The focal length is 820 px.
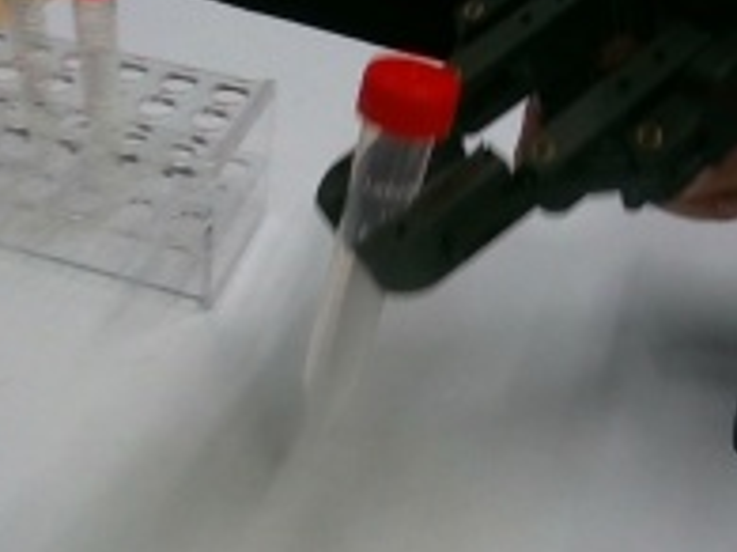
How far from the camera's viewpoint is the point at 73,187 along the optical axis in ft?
1.075

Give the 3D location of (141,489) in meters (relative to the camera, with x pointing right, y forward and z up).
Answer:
(-0.079, 0.279, -0.074)

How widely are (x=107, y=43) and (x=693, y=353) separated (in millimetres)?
282

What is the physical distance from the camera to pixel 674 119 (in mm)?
185

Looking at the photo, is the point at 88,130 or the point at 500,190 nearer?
the point at 500,190

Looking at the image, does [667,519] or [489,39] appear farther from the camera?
[667,519]

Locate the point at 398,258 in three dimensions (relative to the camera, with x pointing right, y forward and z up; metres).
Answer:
(0.006, 0.193, 0.004)

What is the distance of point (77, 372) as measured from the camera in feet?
1.028

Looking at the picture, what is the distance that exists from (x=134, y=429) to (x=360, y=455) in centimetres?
8.5

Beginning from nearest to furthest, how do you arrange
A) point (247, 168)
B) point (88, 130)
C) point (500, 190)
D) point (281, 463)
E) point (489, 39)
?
point (500, 190) → point (489, 39) → point (281, 463) → point (88, 130) → point (247, 168)

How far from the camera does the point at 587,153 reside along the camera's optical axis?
0.620ft

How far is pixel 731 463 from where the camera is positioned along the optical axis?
33.2 cm

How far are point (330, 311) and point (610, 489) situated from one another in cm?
15.5

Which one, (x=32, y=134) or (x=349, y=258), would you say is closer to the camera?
(x=349, y=258)

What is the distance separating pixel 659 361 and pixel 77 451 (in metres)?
0.244

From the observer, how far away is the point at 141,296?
0.350 m

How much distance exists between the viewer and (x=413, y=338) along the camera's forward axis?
357 mm

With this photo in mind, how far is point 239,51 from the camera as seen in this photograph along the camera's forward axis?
0.539 meters

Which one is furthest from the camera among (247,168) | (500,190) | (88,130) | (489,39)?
(247,168)

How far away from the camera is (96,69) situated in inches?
12.82

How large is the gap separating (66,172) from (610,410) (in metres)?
0.240

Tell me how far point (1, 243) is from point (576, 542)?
0.887 feet

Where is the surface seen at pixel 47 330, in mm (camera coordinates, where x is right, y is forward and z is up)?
(-133, 327, -23)
